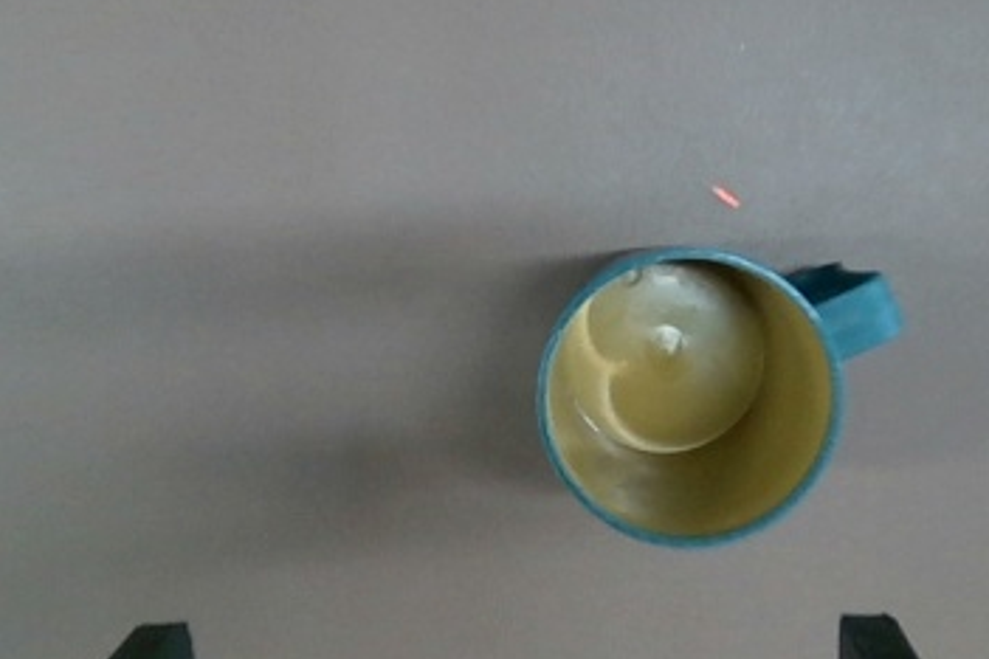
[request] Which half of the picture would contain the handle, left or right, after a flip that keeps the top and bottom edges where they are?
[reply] left
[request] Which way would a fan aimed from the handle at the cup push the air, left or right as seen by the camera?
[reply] left
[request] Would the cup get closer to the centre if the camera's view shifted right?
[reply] yes
